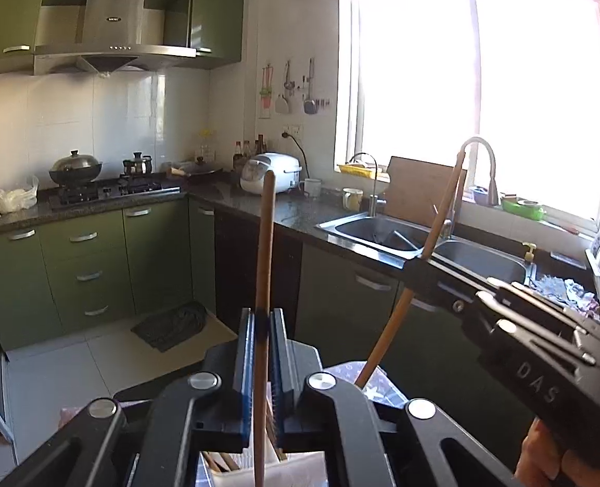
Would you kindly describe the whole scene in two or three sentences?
This is a sunlit kitchen with a stove and range hood on the left and a double sink beneath a bright window on the right. A black gripper in the foreground holds an upright wooden stick above a light container with more sticks in it. On the right, part of a hand is visible near another black device, which has a second stick by it.

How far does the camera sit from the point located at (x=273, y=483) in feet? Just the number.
0.9

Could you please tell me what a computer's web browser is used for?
A web browser is used to open and view websites on the internet.

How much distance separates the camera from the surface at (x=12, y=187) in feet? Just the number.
4.3

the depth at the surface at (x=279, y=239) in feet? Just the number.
4.1

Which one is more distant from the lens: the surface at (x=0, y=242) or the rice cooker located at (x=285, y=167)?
rice cooker located at (x=285, y=167)

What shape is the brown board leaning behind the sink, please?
Roughly rectangular

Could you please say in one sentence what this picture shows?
It shows a kitchen with green cabinets and a dark countertop, seen past a black gripper holding a thin wooden stick.

